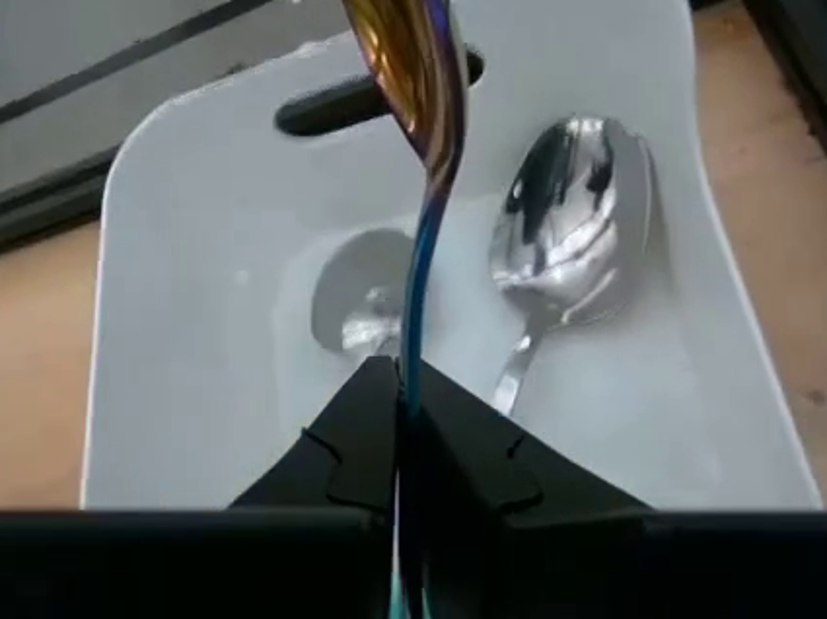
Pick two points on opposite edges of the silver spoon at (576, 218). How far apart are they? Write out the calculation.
Actual size ≈ 7.2 cm
Opposite edges: (524, 376), (610, 119)
Apparent size = √((610 − 524)² + (376 − 119)²) = 271 px
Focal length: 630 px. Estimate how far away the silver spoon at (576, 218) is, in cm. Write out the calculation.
Distance = focal length × actual size / apparent size = 630 × 7.2 / 271 = 16.7 cm
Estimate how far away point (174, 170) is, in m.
0.165
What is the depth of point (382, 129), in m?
0.173
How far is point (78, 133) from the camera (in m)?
1.711
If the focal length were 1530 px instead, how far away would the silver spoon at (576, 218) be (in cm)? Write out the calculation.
Distance = focal length × actual size / apparent size = 1530 × 7.2 / 271 = 40.6 cm
